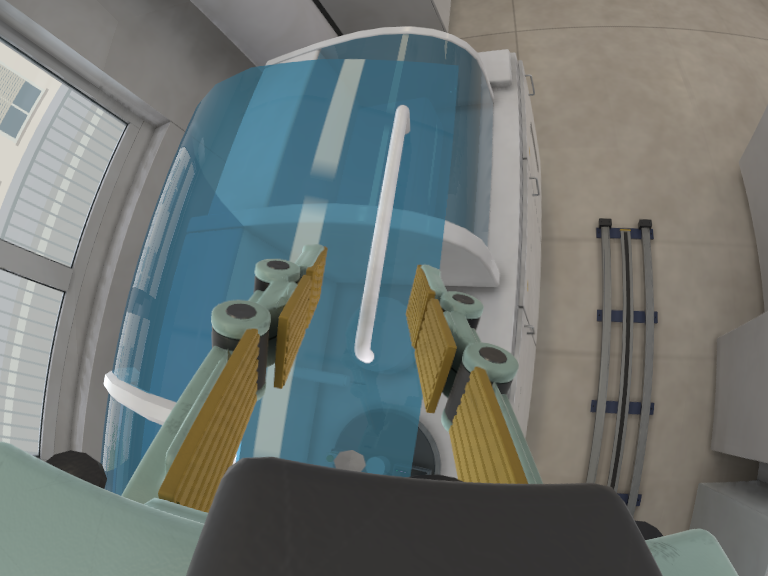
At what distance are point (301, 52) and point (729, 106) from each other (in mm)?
2573

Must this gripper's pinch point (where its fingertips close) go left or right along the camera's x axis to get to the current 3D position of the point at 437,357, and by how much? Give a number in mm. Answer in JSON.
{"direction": "right", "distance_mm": 29}

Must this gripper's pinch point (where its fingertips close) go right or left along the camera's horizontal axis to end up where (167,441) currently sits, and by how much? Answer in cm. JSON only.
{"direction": "left", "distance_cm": 4.3}

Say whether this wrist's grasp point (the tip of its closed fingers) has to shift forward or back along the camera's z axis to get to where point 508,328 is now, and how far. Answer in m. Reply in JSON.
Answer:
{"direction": "forward", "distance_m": 0.846}

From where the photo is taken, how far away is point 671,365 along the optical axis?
1522 millimetres

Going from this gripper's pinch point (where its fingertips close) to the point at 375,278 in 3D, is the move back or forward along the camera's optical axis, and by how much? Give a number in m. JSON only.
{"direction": "forward", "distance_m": 0.055}

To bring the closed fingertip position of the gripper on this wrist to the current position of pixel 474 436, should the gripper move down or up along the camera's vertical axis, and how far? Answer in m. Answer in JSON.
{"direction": "down", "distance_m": 0.041}

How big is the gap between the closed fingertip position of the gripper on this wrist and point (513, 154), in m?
1.171

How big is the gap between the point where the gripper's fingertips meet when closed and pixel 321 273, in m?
0.028

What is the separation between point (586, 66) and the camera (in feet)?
7.064

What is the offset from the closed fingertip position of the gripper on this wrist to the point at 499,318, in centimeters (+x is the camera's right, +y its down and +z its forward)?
(33.3, 8.0, 86.5)

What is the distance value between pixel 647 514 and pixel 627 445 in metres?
0.378

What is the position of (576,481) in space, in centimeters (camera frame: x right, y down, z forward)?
(91.6, 92.1, 156.3)

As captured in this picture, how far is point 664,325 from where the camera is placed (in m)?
1.589

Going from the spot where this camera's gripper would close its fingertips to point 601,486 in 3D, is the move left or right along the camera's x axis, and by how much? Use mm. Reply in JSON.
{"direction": "right", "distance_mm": 27}

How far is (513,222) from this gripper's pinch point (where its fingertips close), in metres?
1.031

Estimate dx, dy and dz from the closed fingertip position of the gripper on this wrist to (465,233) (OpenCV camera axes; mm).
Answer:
(191, -127, 653)

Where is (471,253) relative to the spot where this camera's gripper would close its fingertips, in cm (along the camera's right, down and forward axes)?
(20.8, -8.4, 67.1)

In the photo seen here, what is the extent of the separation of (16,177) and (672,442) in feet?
37.459

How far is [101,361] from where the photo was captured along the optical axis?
1.478 metres
